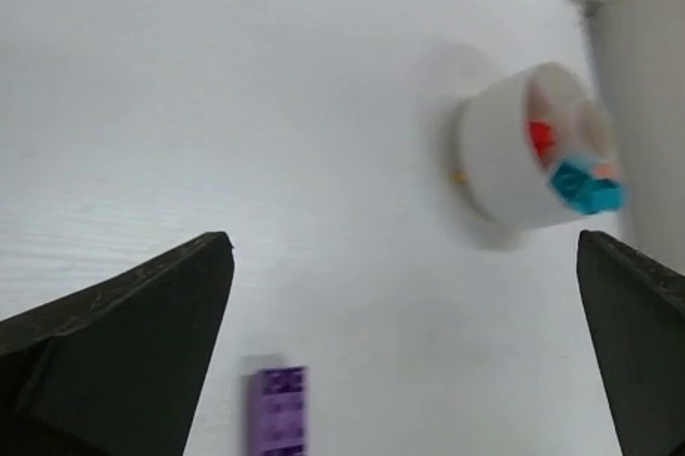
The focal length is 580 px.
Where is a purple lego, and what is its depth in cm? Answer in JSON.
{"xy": [278, 394], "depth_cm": 36.0}
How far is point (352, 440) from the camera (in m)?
0.41
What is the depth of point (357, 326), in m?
0.43
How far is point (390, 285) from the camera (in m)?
0.47
